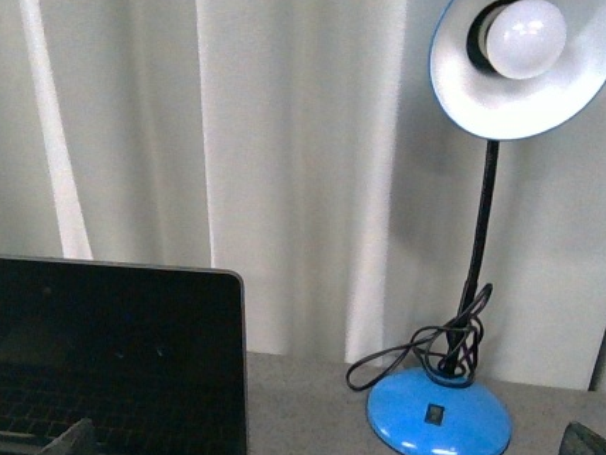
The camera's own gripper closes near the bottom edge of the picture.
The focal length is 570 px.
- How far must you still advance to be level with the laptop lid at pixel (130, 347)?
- Approximately 25.7 centimetres
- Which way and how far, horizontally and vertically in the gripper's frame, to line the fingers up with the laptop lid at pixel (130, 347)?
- Left 10.8 centimetres, down 15.5 centimetres
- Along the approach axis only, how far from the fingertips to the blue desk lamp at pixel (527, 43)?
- Approximately 32.7 centimetres
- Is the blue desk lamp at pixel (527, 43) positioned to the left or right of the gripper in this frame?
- Right
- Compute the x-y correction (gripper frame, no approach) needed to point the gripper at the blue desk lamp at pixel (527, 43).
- Right 15.8 centimetres, up 3.7 centimetres
